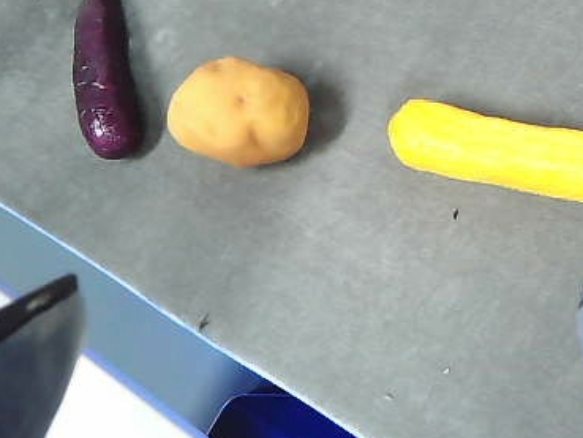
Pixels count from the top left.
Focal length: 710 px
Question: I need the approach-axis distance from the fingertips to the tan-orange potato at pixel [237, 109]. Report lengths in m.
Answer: Approx. 0.27 m.

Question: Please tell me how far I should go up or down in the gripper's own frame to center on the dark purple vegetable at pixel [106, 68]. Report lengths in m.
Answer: Down: 0.05 m.

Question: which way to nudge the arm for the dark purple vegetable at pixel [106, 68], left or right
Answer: Left.

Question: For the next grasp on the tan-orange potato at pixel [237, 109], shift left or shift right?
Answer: Left.

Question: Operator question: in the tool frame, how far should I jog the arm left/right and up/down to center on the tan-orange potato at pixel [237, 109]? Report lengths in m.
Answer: Left: 0.05 m / down: 0.05 m.

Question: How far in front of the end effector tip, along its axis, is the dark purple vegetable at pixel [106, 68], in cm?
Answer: Approx. 35 cm.

